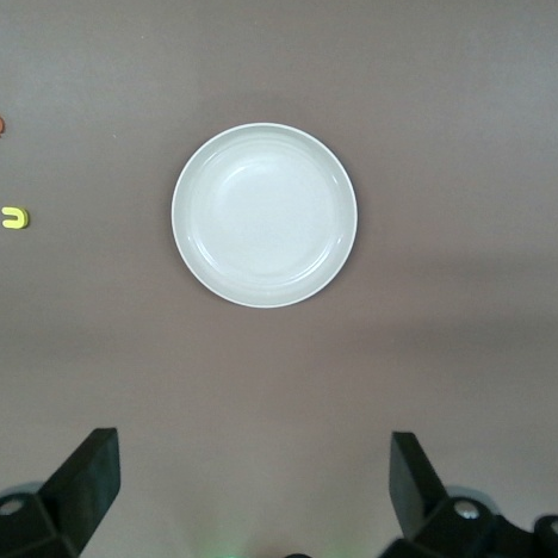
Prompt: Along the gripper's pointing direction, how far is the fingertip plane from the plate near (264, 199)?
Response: ~356 millimeters

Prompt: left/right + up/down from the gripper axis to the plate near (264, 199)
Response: left: 13 millimeters; up: 100 millimeters

